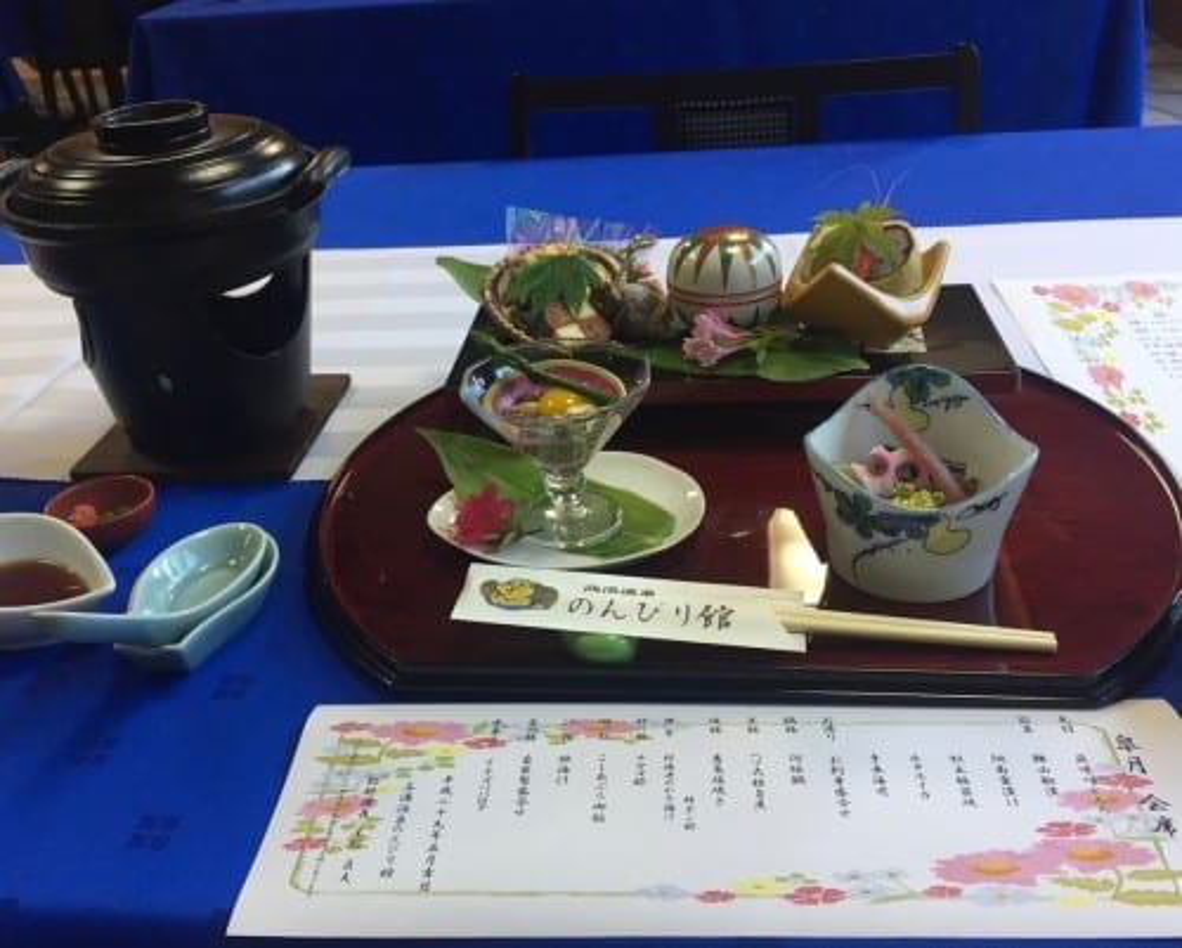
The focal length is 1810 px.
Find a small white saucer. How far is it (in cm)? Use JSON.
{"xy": [613, 476], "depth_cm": 82.6}
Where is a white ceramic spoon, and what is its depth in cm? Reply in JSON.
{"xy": [173, 589], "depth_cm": 76.7}
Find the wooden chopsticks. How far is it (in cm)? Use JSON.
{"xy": [913, 630], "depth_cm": 69.8}
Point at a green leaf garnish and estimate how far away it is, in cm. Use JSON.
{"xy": [528, 485], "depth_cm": 81.1}
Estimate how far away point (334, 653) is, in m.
0.732
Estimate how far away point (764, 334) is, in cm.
90.8
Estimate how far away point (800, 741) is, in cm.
66.8
